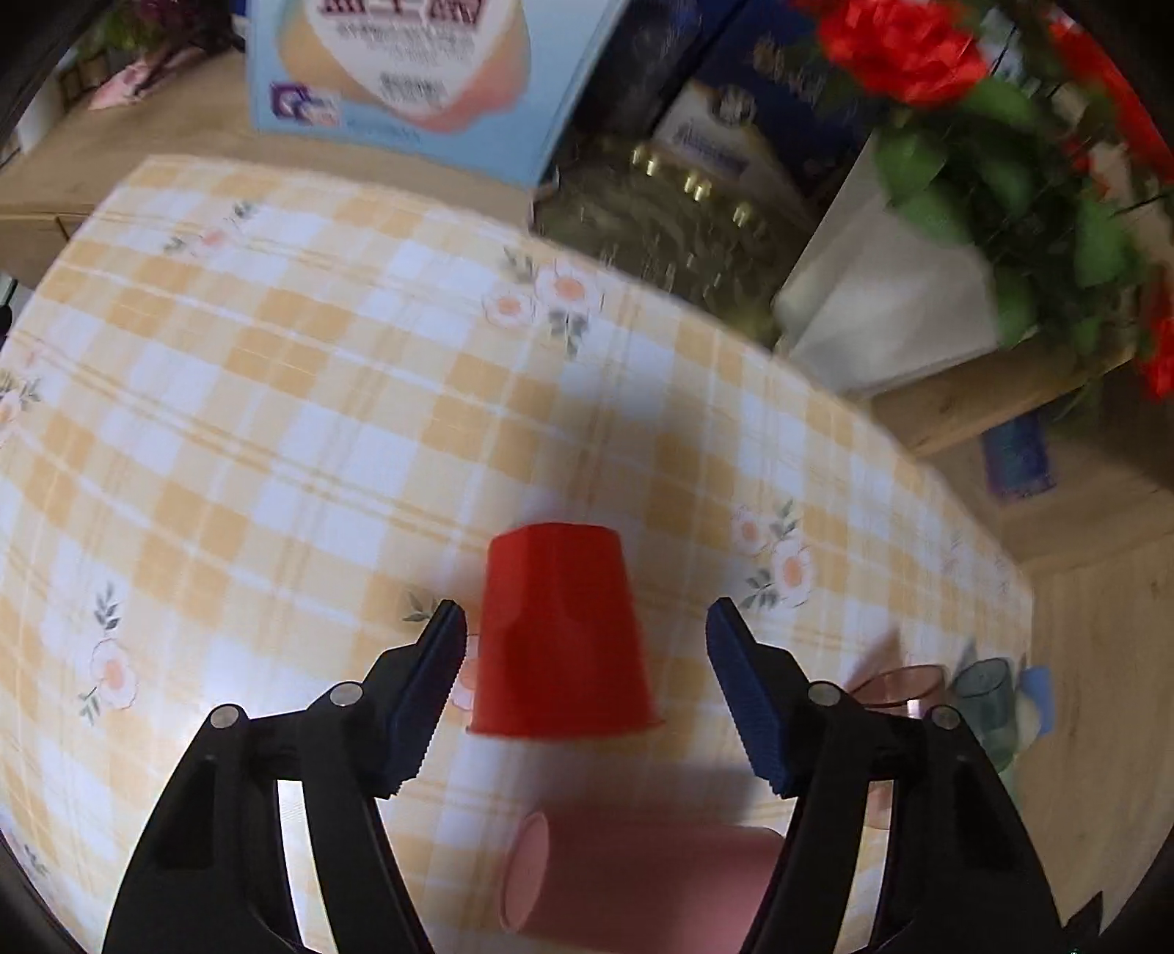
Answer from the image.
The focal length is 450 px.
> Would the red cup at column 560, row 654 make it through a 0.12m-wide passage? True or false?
true
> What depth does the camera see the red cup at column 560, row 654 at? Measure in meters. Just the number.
0.120
